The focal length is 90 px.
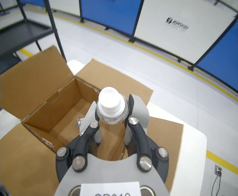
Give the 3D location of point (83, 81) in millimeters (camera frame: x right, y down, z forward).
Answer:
(-133, -61, 354)

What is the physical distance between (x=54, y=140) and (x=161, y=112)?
1.693ft

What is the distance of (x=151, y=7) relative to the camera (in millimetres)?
1539

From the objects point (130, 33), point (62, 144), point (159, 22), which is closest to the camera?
point (62, 144)

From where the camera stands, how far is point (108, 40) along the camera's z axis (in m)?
1.999

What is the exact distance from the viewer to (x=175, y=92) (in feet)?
4.850

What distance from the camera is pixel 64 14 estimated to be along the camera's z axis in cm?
243.8

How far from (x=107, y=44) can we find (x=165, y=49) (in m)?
1.299

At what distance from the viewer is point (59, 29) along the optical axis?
1.946 m

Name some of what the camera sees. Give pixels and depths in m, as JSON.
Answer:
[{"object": "white cap", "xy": [109, 101], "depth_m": 0.082}, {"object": "open brown cardboard box", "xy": [46, 100], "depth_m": 0.291}]

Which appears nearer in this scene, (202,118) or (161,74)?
(202,118)

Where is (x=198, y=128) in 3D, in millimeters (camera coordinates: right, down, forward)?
(1157, 440, 1200)

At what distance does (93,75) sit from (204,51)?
7.683 feet

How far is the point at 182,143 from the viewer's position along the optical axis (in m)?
0.435

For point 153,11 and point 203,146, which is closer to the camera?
point 203,146

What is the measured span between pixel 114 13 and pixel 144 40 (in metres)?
0.895

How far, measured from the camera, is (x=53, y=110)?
1.112ft

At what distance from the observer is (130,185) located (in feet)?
0.156
